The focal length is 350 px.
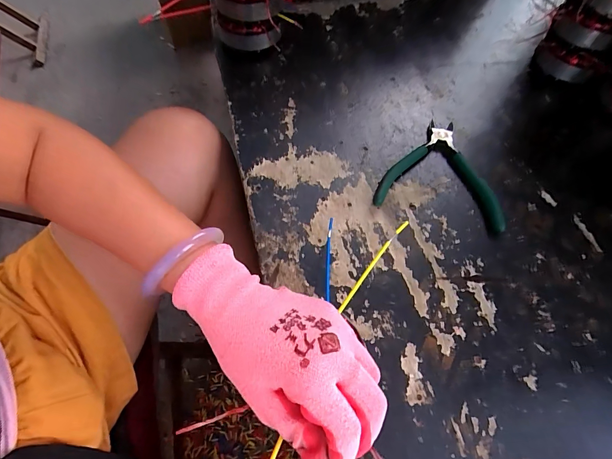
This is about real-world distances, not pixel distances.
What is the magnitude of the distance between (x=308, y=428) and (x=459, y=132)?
0.36 m

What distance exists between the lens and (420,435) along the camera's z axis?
0.861 ft

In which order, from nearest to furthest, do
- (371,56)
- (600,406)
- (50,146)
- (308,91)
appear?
(50,146) < (600,406) < (308,91) < (371,56)

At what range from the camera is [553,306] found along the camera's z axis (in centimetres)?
31.7

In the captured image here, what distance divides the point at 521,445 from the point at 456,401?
53mm

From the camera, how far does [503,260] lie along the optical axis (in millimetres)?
342

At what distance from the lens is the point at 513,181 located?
1.287 ft

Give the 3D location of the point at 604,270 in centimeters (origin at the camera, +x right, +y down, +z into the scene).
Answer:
(28.8, 4.0, 33.9)

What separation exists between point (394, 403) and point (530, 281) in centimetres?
17.6

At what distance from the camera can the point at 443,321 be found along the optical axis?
0.31m

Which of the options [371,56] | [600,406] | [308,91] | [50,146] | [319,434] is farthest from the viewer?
[371,56]

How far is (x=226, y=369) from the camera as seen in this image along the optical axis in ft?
0.71

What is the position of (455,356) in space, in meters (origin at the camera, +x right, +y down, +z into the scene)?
(0.125, 0.106, 0.293)

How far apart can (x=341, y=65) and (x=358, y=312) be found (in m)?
0.34

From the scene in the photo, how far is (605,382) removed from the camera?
286 mm

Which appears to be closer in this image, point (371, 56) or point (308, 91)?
point (308, 91)

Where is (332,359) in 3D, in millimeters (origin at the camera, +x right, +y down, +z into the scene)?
(15, 75, 200)

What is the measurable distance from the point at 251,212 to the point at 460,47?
40.8 cm

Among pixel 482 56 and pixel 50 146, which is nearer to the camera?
pixel 50 146

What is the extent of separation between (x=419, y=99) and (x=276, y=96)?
184 mm

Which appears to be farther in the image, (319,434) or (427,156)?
(427,156)

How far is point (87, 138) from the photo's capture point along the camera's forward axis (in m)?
0.27

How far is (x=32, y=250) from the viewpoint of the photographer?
0.37m
